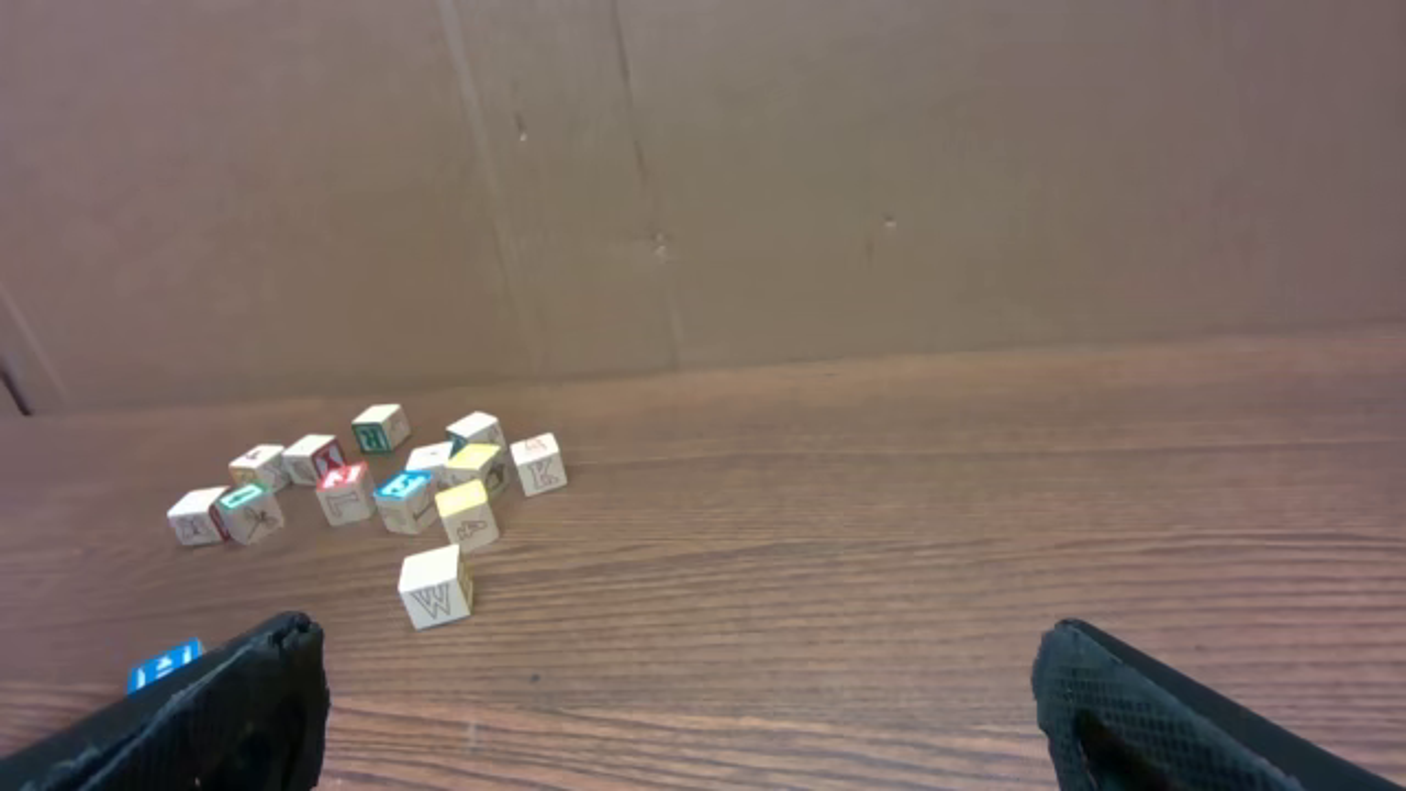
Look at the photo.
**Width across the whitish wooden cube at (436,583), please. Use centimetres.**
4 cm or so.

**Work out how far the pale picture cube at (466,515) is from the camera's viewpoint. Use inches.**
Depth: 17 in.

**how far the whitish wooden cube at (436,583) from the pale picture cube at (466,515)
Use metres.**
My estimate is 0.07 m.

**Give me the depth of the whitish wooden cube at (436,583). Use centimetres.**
38 cm.

